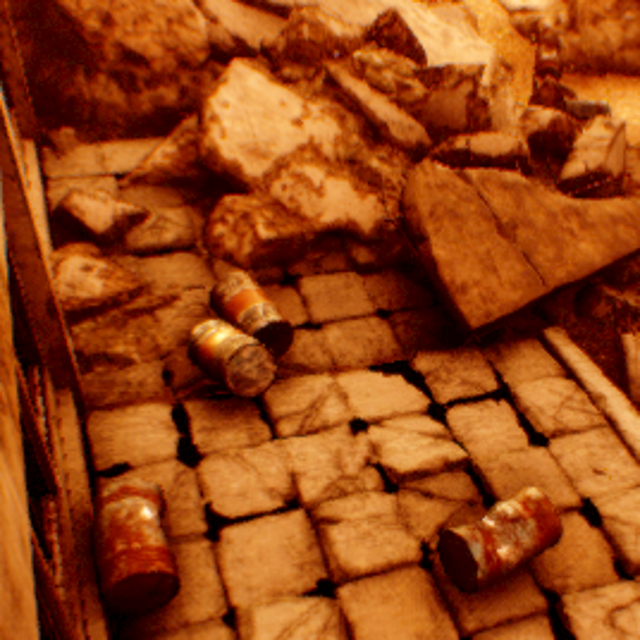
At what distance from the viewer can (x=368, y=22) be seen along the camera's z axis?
14786mm

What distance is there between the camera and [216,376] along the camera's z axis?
7597 millimetres

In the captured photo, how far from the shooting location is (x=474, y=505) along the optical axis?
6.77 m

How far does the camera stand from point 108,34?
11.7 m

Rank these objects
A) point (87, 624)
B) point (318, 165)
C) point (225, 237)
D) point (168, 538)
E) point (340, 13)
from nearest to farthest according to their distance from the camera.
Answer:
point (87, 624) < point (168, 538) < point (225, 237) < point (318, 165) < point (340, 13)

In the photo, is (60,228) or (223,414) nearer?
(223,414)

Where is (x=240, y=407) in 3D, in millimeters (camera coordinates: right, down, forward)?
(-754, 914, 7788)

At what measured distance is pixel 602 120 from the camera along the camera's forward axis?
36.9 ft

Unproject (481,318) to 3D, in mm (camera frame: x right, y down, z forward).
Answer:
(1769, 15, 8170)

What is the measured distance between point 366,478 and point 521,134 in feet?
20.5

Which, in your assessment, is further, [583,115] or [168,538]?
[583,115]

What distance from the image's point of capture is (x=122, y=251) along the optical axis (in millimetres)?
9852

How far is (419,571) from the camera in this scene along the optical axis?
6167 mm

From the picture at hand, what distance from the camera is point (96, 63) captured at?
11852 millimetres

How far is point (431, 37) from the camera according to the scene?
49.9 feet

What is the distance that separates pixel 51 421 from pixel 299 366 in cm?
279

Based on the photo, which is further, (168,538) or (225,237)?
(225,237)

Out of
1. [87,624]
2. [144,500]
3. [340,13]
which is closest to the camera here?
[87,624]

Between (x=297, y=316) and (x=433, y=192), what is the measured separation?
6.95 ft

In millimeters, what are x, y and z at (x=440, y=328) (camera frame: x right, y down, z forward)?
(1463, 133, 9007)

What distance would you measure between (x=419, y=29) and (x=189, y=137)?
19.8 ft

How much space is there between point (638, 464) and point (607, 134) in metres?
5.60

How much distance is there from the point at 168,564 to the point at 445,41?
12380 millimetres
